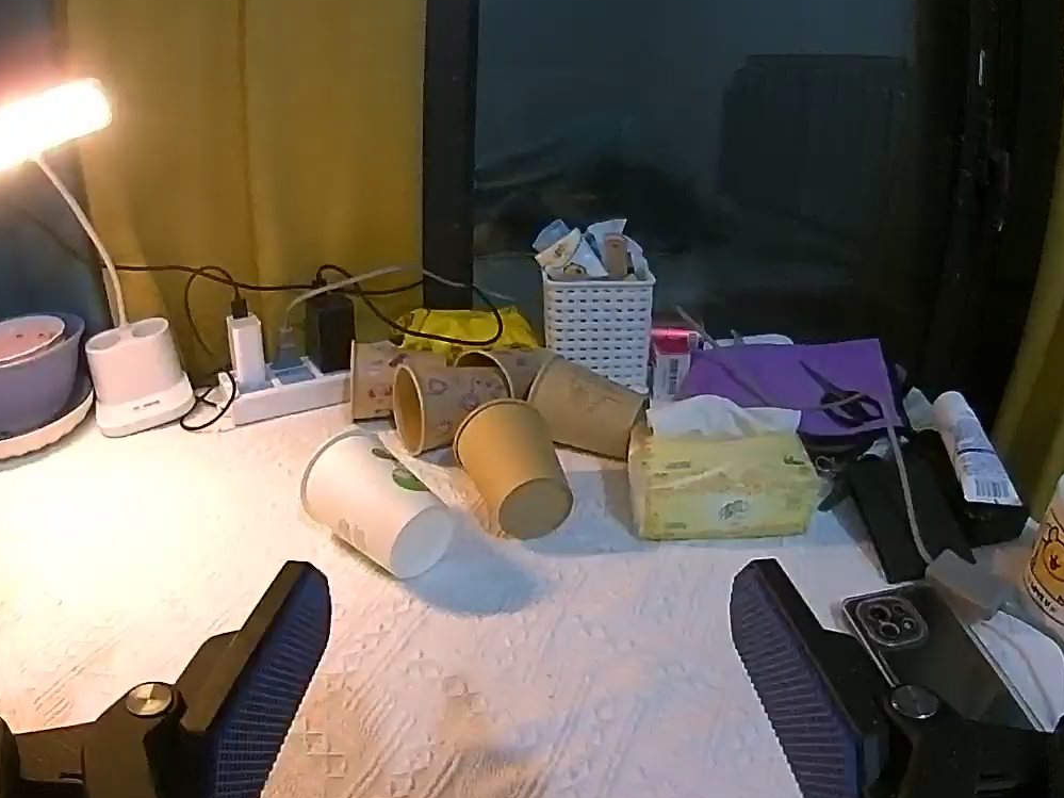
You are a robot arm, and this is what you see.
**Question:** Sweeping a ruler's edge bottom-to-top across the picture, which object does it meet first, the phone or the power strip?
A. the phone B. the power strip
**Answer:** A

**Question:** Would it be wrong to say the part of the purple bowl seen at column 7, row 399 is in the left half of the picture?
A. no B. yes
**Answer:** A

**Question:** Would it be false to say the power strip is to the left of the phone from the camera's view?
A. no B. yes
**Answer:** A

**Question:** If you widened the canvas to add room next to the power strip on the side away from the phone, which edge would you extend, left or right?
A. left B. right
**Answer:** A

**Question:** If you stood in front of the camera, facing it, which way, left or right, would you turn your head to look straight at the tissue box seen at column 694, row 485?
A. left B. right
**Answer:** A

